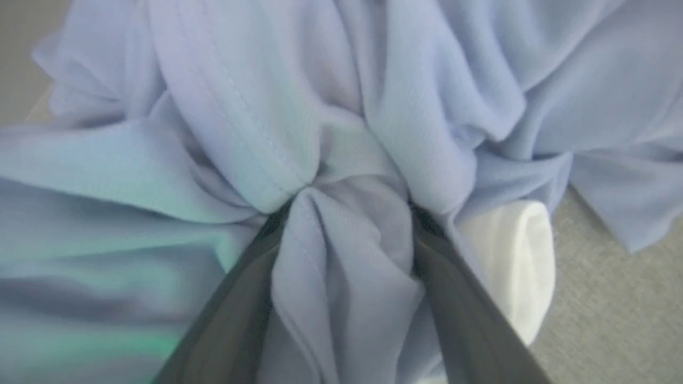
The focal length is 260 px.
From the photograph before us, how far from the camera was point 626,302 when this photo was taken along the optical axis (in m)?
0.092

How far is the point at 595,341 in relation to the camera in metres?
0.093

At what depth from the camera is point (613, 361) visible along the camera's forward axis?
0.093 metres

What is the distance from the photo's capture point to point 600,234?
0.091 m

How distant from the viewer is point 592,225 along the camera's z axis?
9.1 centimetres

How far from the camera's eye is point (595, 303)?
0.092 metres

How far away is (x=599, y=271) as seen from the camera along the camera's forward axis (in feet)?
0.301

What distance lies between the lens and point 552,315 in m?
0.093

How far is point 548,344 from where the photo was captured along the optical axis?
9.4 centimetres
